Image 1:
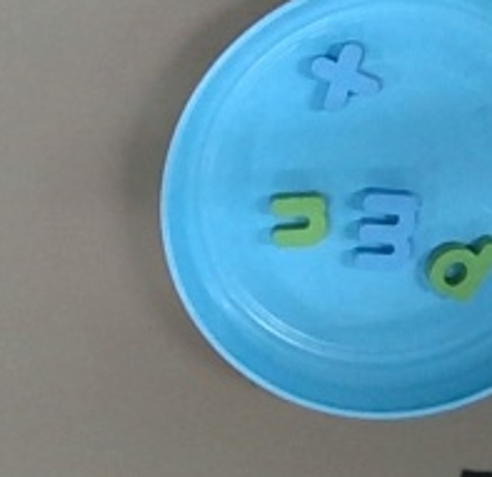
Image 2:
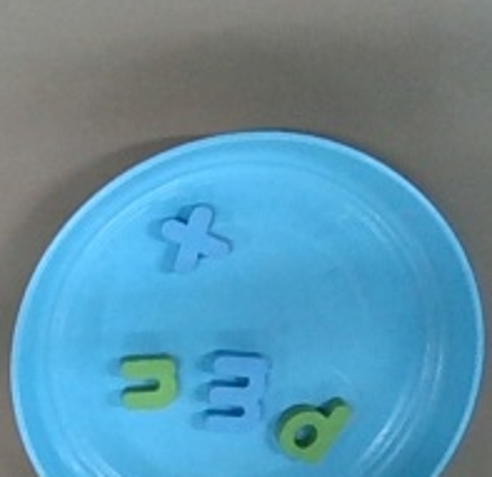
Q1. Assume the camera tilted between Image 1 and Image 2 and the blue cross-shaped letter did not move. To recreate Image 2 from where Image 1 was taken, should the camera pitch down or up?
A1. Up

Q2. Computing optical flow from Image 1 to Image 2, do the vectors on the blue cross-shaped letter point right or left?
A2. Left

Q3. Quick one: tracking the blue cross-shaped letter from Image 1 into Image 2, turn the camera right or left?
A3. Left

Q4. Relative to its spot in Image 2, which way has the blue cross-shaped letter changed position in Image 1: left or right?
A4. Right

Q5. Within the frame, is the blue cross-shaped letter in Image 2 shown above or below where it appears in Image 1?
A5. Below

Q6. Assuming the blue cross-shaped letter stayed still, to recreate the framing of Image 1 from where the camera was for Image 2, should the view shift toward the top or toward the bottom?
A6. Toward the bottom

